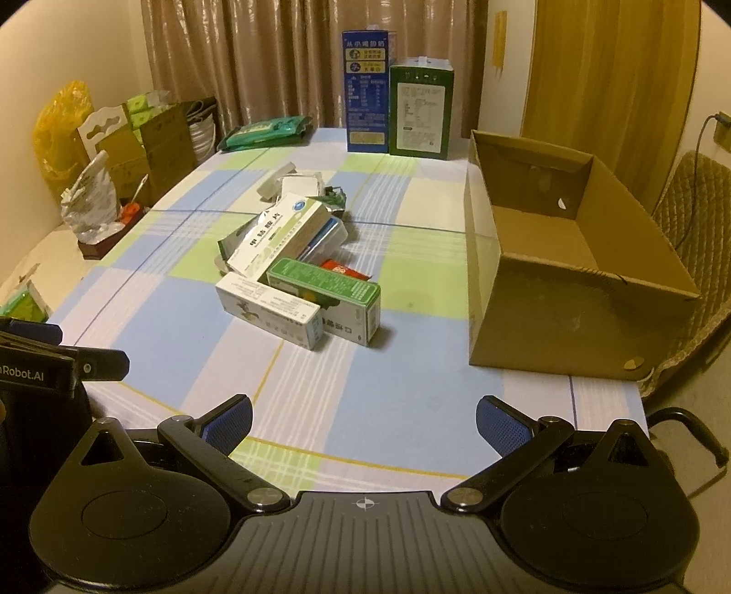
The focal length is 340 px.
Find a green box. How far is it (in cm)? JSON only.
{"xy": [329, 292], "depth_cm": 30.8}
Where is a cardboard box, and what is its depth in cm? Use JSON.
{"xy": [570, 292], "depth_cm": 22.8}
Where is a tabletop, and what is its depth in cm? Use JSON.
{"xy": [392, 411], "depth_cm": 28.7}
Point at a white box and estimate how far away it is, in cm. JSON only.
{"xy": [270, 311], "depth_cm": 32.3}
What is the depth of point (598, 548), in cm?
3.6
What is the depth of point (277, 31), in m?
1.156
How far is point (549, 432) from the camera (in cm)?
7.7
